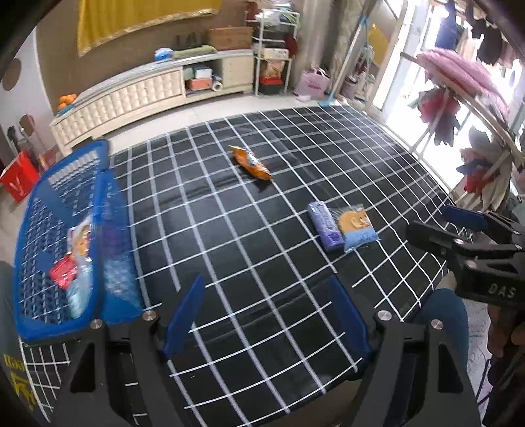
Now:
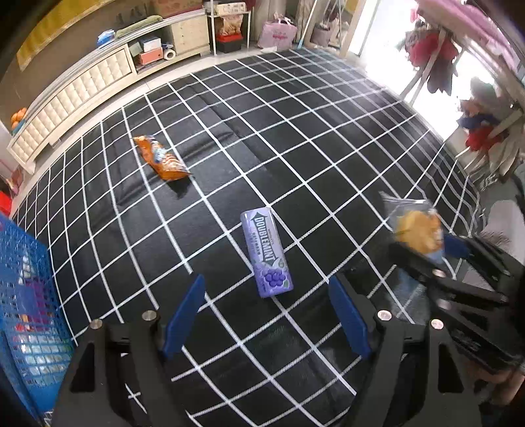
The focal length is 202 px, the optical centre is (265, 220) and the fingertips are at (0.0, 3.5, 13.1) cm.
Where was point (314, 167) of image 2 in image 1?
[347, 188]
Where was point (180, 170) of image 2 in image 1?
[267, 173]
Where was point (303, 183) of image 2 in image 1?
[340, 196]
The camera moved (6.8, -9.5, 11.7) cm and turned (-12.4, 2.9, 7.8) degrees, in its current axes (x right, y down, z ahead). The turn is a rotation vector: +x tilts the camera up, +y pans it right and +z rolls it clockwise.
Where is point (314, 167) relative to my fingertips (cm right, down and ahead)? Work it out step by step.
Match in image 1: (347, 188)
Lens distortion: small
Corrected for the turn = (347, 188) rotated by (12.4, -2.9, -7.8) degrees = (332, 131)
Shift in y = 131 - 167 = -36 px
Pixels from centre = 131 - 220 = -89 px
Depth = (focal length * move down - pixels from centre * move ahead) / shift = (202 * (-9.5) - (-89) * 11.7) / (-36) = (-1919 - (-1041.3)) / (-36) = -877.7 / (-36) = 24.4 cm
Right of the camera ≈ 6.2 cm
Down from the camera ≈ -6.8 cm
Offset = (right, down, depth) - fingertips = (6.2, -6.8, 24.4) - (0.0, 3.5, 13.1) = (6.2, -10.3, 11.3) cm
Would closing now pinch that exact spot? no
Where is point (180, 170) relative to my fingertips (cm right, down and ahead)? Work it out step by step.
Match in image 1: (267, 173)
Lens distortion: too large to triangulate
Depth ≈ 20.2 cm
Right of the camera ≈ -9.3 cm
Down from the camera ≈ -5.5 cm
Offset = (right, down, depth) - fingertips = (-9.3, -5.5, 20.2) - (0.0, 3.5, 13.1) = (-9.3, -9.0, 7.1) cm
Would closing now pinch that exact spot? no
